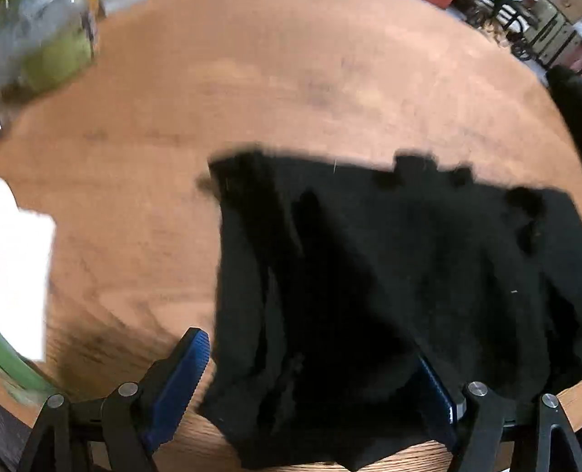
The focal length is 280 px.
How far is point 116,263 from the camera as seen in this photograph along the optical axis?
14.7cm

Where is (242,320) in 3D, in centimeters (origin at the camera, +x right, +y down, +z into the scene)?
(-2.7, 4.6, 14.5)

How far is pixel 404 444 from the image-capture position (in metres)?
0.121

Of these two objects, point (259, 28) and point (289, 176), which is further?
point (259, 28)

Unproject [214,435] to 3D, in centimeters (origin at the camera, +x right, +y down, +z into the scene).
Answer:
(-4.4, 11.0, 12.4)

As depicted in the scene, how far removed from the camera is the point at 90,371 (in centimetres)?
12.5

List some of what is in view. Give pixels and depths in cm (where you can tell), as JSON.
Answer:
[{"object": "round wooden table", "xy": [260, 81], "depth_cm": 20.2}, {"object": "white cloth", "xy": [9, 263]}, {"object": "black garment", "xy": [396, 272], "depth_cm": 15.7}]

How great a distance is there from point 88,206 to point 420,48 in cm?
37.2

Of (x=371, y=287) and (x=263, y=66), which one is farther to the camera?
(x=263, y=66)

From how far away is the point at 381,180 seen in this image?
0.589 feet

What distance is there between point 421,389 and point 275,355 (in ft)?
0.263

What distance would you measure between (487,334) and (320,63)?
0.257 meters

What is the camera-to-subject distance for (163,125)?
0.180 m

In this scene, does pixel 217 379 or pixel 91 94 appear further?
pixel 91 94

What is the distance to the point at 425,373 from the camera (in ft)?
0.276

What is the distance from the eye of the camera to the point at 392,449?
0.395 feet

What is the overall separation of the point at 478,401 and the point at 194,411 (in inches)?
5.47

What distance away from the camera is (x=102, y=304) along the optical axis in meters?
0.139
